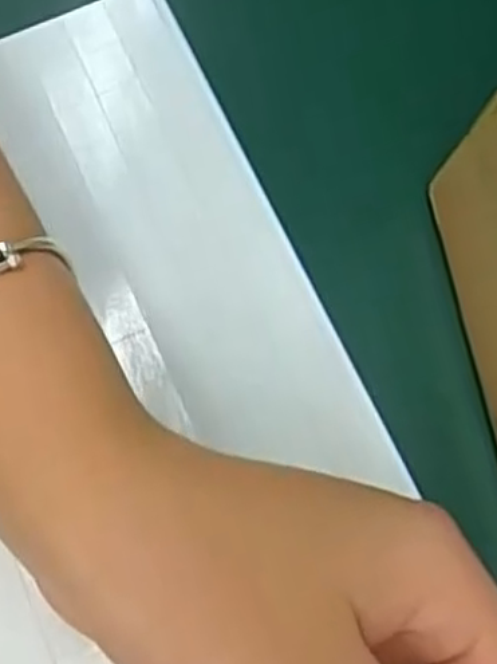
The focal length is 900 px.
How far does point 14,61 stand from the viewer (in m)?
0.28

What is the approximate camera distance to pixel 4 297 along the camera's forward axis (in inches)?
7.82

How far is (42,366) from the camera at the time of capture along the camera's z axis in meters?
0.20

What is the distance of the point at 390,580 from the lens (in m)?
0.20

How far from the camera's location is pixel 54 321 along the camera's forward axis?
203mm

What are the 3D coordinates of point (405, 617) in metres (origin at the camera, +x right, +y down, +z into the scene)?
(0.032, 0.060, 0.203)

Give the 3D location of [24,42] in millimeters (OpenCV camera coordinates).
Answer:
(-73, -94, 278)

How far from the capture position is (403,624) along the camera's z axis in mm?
204

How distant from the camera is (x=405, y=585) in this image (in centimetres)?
19.9

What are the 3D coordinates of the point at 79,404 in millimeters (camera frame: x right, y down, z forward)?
(-38, 16, 200)

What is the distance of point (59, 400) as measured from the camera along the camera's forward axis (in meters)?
0.20

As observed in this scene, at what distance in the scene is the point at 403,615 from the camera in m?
0.20
